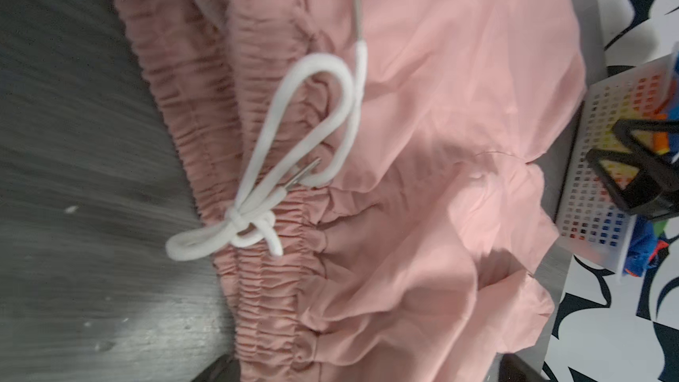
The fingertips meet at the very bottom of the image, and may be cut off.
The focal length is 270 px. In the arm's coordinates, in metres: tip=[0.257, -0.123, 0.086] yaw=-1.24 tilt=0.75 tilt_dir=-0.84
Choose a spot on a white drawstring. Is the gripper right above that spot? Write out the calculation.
White drawstring: at (250, 211)
Where the gripper would land: (302, 323)
Error right in the picture ~ -0.017 m
Error up in the picture ~ 0.051 m
Picture right, in the arm's axes = (cos(yaw), sin(yaw)) = (cos(-1.24), sin(-1.24)) = (0.325, -0.946)
Picture up, in the arm's axes = (-sin(yaw), cos(yaw)) = (0.946, 0.325)
Move = error right * picture right + error up * picture up = -0.017 * (0.325, -0.946) + 0.051 * (0.946, 0.325) = (0.043, 0.033) m
Target = tip + move = (0.257, -0.123) + (0.043, 0.033) = (0.300, -0.090) m
Distance to move = sqrt(0.043**2 + 0.033**2) = 0.054 m
Lined up (within 0.02 m)? 0.054 >= 0.02, so no
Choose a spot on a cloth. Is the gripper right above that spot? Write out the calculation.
Cloth: at (377, 319)
Where the gripper would land: (302, 323)
Error right in the picture ~ 0.032 m
Error up in the picture ~ -0.003 m
Picture right, in the arm's axes = (cos(yaw), sin(yaw)) = (cos(-1.24), sin(-1.24)) = (0.325, -0.946)
Picture up, in the arm's axes = (-sin(yaw), cos(yaw)) = (0.946, 0.325)
Move = error right * picture right + error up * picture up = 0.032 * (0.325, -0.946) + (-0.003) * (0.946, 0.325) = (0.008, -0.031) m
Target = tip + move = (0.257, -0.123) + (0.008, -0.031) = (0.265, -0.154) m
Distance to move = sqrt(0.008**2 + (-0.031)**2) = 0.032 m
Lined up (within 0.02 m)? 0.032 >= 0.02, so no
